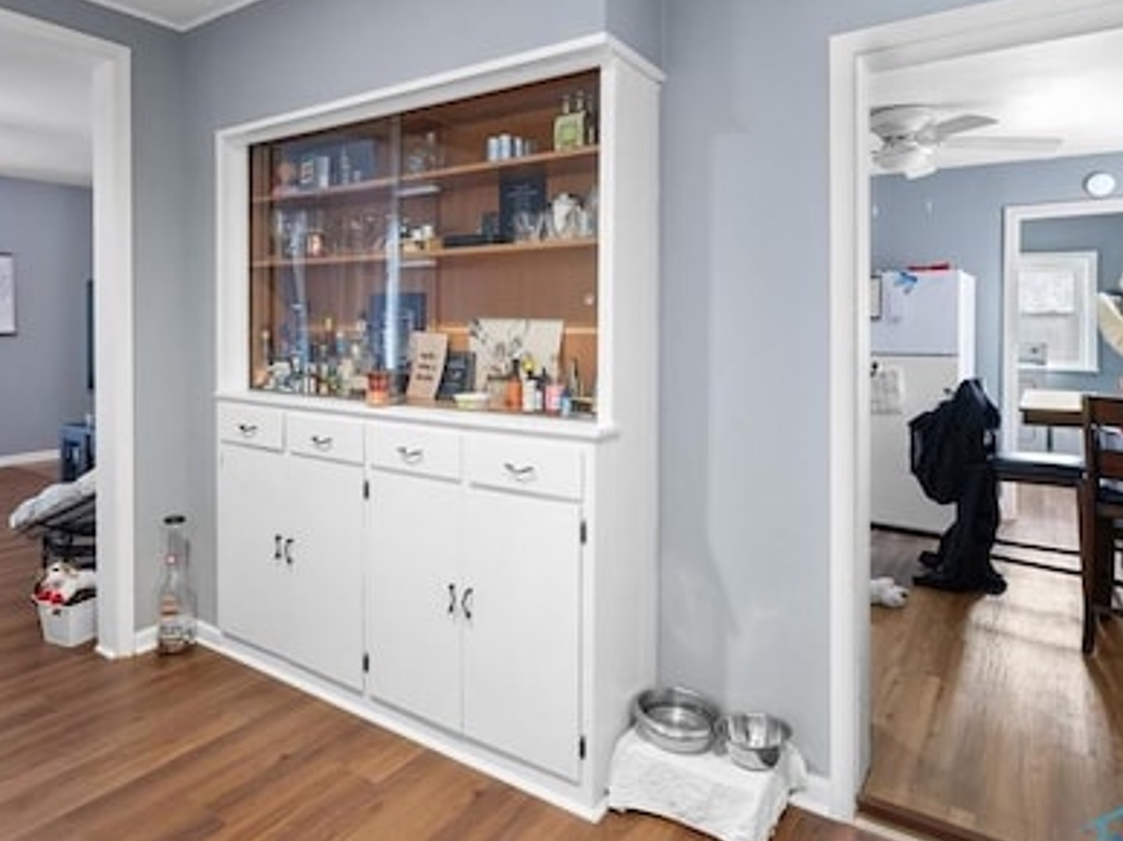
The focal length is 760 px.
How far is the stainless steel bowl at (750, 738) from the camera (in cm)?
214.8
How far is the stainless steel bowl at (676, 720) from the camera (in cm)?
227.7
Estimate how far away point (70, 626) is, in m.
3.250
